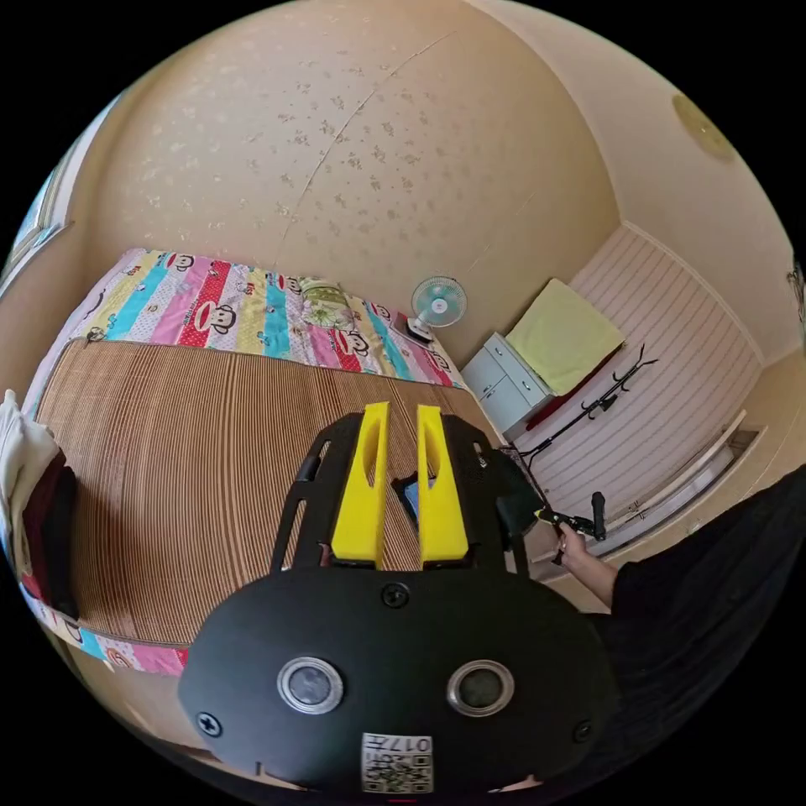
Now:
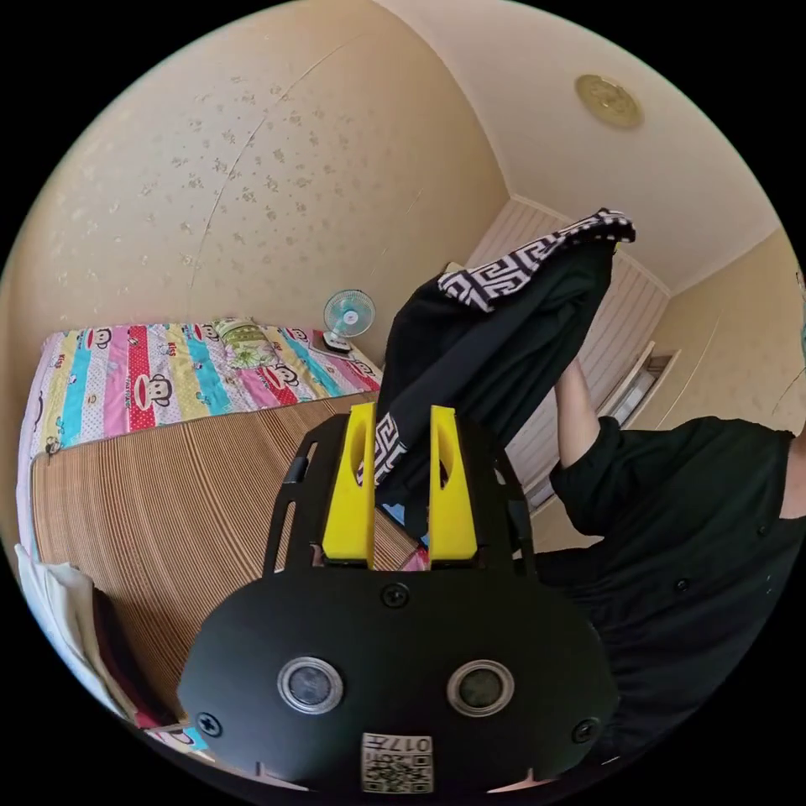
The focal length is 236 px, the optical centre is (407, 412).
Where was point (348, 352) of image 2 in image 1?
[428, 342]
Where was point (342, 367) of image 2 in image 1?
[418, 354]
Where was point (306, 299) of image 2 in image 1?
[398, 278]
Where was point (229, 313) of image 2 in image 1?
[317, 273]
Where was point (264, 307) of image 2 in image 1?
[355, 277]
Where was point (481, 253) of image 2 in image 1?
[586, 275]
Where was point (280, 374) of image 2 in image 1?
[351, 341]
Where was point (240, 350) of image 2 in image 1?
[317, 307]
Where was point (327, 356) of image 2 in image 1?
[405, 339]
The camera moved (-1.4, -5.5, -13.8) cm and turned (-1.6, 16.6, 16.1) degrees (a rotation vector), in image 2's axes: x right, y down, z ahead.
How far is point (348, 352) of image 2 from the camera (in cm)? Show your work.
In image 1: (428, 342)
Lens distortion: small
Corrected for the turn = (428, 342) rotated by (1.6, -16.6, -16.1) degrees = (337, 339)
Shift in y = 339 − 352 = -13 px
Pixels from centre = 339 − 412 = -73 px
Depth = (focal length × move down − pixels from centre × move ahead) / shift = (236 × (-5.5) − (-73) × (-13.8)) / (-13) = (-1298 − 1007.4) / (-13) = -2305.4 / (-13) = 177.3 cm
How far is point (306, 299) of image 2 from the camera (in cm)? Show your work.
In image 1: (398, 278)
Lens distortion: too large to triangulate
Estimated depth ≈ 151.4 cm
